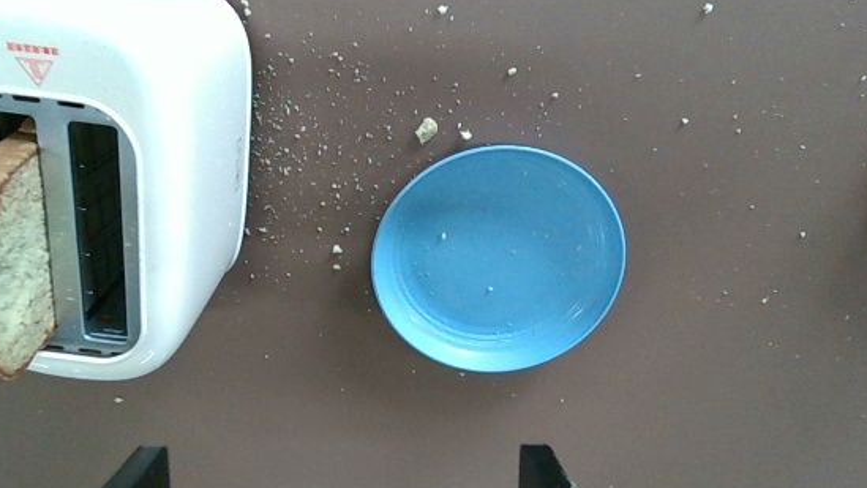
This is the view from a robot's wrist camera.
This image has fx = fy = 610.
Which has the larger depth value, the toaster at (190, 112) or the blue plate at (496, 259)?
It's the blue plate.
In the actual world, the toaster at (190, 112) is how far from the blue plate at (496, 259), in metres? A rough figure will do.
I get 0.28 metres.
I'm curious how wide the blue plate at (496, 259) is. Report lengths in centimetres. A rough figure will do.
Maybe 20 centimetres.
